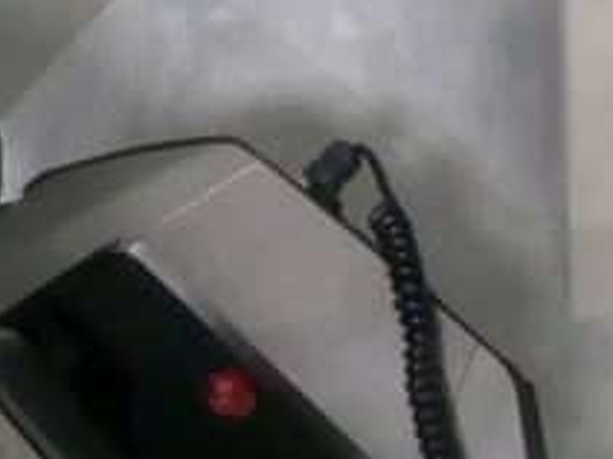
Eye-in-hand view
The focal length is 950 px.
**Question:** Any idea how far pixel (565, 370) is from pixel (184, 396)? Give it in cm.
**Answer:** Just about 29.5 cm.

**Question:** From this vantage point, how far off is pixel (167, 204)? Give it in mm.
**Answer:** Approximately 718 mm.

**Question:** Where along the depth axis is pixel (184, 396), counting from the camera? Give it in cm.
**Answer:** It's about 65.0 cm away.

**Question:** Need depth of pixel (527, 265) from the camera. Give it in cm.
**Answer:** It's about 77.9 cm away.

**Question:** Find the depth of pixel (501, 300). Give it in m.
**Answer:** Looks like 0.773 m.

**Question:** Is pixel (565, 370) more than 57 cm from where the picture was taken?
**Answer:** Yes

